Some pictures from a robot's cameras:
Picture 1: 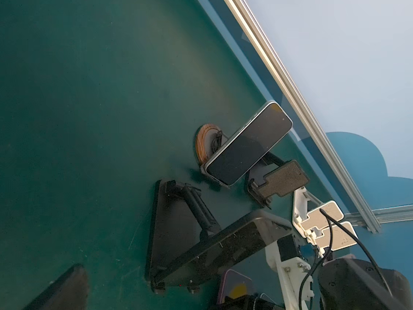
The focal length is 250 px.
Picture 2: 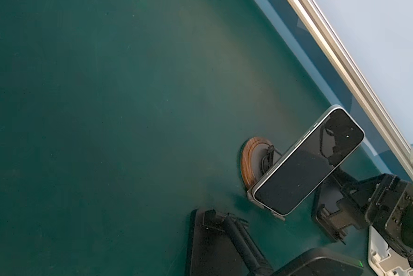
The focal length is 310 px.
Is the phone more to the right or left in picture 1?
right
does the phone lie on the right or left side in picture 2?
right
